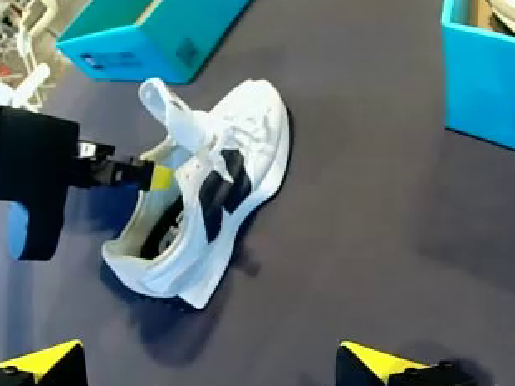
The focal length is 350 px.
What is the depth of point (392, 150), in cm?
33.7
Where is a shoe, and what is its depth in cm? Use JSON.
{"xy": [228, 152], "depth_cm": 36.1}
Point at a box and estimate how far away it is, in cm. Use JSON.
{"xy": [161, 15], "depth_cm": 47.0}
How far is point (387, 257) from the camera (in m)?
0.301
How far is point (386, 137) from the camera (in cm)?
34.7
